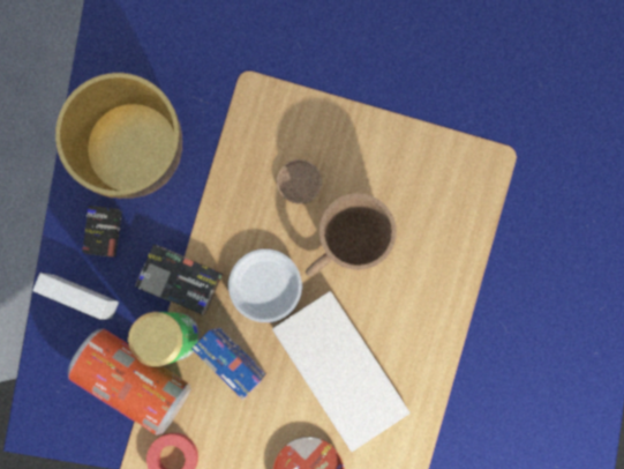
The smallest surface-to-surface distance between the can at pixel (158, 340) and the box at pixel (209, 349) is 0.6 cm.
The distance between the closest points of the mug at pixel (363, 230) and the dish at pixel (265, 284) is 1.3 cm.
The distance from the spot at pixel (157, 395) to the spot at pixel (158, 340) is 9.4 cm.
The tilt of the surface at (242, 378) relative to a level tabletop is 0 deg.
